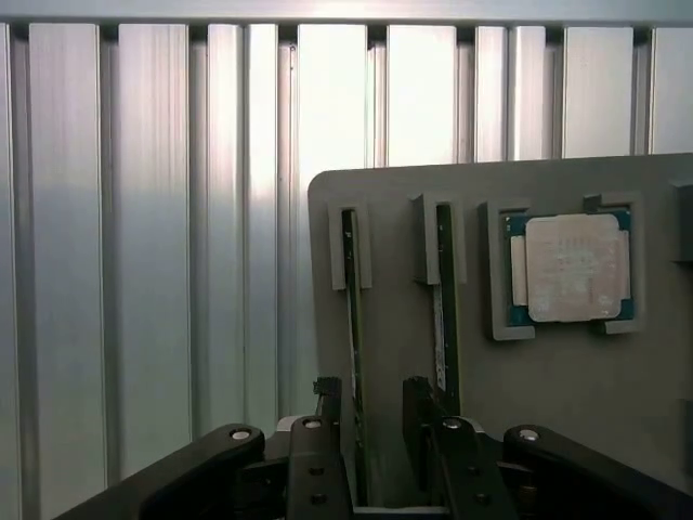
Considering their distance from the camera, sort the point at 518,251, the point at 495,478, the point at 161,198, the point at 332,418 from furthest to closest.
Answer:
1. the point at 161,198
2. the point at 518,251
3. the point at 332,418
4. the point at 495,478

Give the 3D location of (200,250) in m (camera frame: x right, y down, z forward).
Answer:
(-0.066, -0.007, 0.194)

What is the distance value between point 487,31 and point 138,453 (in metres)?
0.25

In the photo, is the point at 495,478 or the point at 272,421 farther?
the point at 272,421

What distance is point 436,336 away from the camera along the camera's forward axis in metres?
0.18

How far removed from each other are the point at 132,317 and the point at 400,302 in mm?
122

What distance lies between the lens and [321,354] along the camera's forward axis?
0.19m

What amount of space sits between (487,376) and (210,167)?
0.507ft

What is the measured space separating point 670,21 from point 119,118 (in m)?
0.25

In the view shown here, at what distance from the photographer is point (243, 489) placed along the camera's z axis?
9.3 centimetres

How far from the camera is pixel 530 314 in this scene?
173 mm

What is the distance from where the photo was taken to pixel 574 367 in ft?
0.61

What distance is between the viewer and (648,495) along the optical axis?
2.98 inches

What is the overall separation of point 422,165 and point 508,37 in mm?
74

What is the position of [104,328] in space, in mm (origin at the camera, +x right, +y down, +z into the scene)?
(-111, 29, 195)

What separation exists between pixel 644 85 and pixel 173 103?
0.707 feet

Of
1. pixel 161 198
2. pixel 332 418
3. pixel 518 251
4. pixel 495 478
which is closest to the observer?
pixel 495 478

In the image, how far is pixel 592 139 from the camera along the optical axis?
0.19 meters

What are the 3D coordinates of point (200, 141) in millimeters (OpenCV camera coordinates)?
(-66, -57, 194)

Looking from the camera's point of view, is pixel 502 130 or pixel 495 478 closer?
pixel 495 478

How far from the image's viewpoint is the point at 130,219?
0.19 m

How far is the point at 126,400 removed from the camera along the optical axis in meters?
0.20
